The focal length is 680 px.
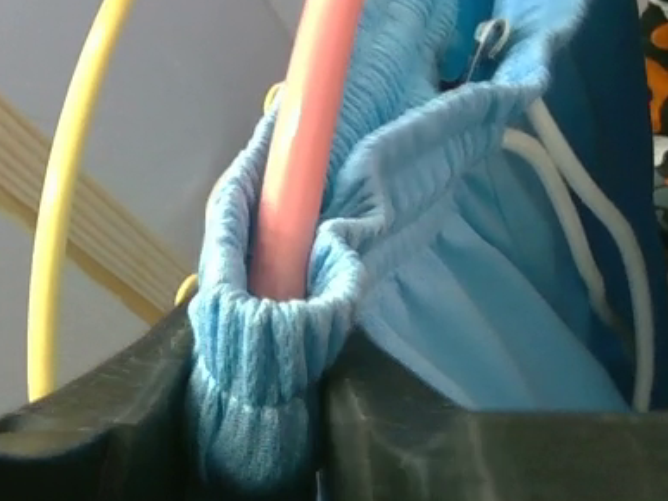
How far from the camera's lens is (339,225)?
4.35 inches

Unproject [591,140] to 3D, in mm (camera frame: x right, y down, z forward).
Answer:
(73, -32, 197)

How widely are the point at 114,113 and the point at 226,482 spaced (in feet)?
2.119

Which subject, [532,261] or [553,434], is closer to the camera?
[553,434]

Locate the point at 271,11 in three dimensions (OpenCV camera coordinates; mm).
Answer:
(-79, -302, 838)

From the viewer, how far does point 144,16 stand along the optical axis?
0.689 m

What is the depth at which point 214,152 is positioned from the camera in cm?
80.0

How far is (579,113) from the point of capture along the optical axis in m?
0.191

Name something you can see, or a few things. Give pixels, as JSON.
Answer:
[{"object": "yellow hanger", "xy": [40, 306]}]

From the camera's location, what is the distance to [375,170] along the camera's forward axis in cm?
11.9

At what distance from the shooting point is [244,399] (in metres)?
0.092

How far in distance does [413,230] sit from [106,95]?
23.70 inches

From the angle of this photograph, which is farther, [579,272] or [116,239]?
[116,239]

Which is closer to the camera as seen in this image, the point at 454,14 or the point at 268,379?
the point at 268,379

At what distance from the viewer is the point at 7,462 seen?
42mm

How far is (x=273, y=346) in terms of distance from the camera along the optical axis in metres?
0.091

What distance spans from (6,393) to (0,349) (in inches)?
1.74

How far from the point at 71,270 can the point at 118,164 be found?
11.9 centimetres
